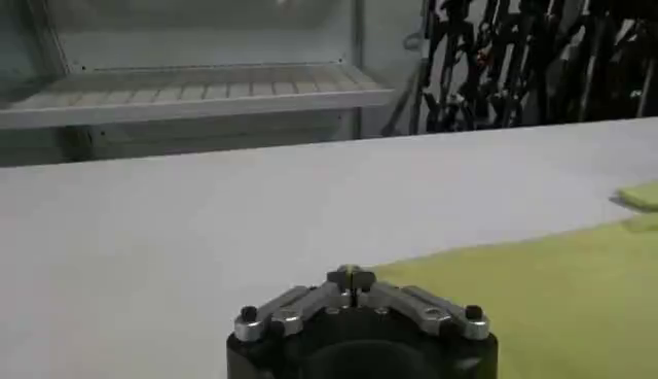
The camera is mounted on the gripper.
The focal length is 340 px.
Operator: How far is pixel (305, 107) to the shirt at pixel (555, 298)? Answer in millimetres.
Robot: 703 millimetres.
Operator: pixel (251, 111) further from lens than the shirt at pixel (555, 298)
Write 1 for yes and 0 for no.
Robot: 1
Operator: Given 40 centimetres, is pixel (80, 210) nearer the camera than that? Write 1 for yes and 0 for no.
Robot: 1
